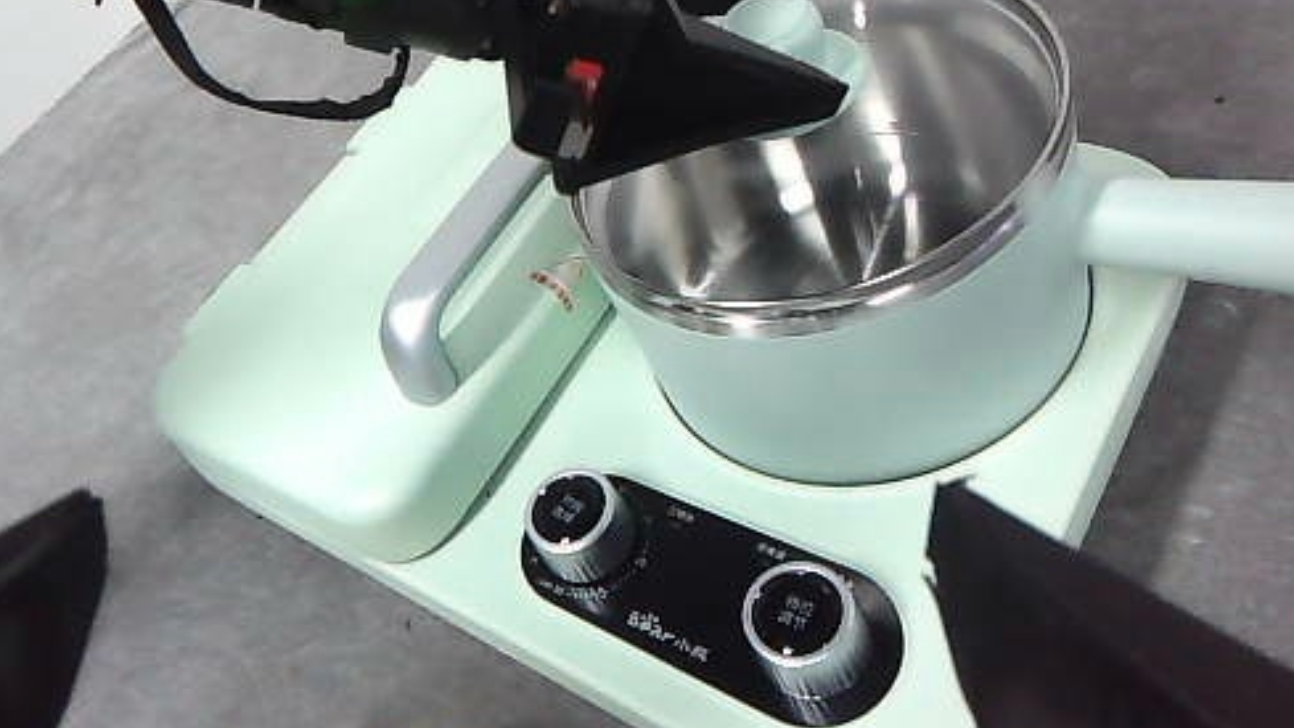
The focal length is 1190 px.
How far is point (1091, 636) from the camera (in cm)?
9.1
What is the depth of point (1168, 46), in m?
0.53
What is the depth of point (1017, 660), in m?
0.10
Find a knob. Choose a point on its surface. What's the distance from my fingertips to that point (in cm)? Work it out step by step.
Where the fingertips would meet: pixel (525, 526), depth ≈ 12.3 cm
Knob: pixel (580, 528), depth ≈ 39.4 cm
Forward = object depth − fingertip depth = 39.4 − 12.3 = 27.1 cm
Right of the fingertips ≈ 2.0 cm
Down from the fingertips ≈ 6.6 cm
Distance = √(forward² + right² + down²) = √(27.1² + 2.0² + 6.6²) = 28.0 cm
